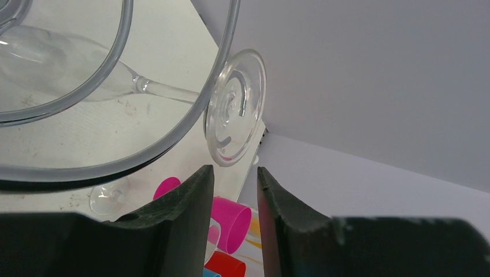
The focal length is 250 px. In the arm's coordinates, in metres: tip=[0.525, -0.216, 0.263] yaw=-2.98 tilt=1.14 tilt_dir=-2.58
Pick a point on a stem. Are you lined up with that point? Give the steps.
Stem: pixel (147, 86)
Where the gripper would land if lowered straight down: (20, 102)
Gap right in the image ≈ 0.157 m
Gap up in the image ≈ -0.028 m, ignoring height (the point only appears above the landing spot because of the viewpoint)
Image right, in the arm's axes = (cos(yaw), sin(yaw)) = (cos(-2.98), sin(-2.98)) = (-0.987, -0.161)
Image up, in the arm's axes = (-sin(yaw), cos(yaw)) = (0.161, -0.987)
Move = gap right × image right + gap up × image up = 0.157 × (-0.987, -0.161) + (-0.028) × (0.161, -0.987) = (-0.159, 0.002) m
New position = tip + move = (0.525, -0.216) + (-0.159, 0.002) = (0.366, -0.214) m
Distance to move = √((-0.159)² + 0.002²) = 0.159 m
Lined up (within 0.02 m)? 0.159 ≥ 0.02, so no
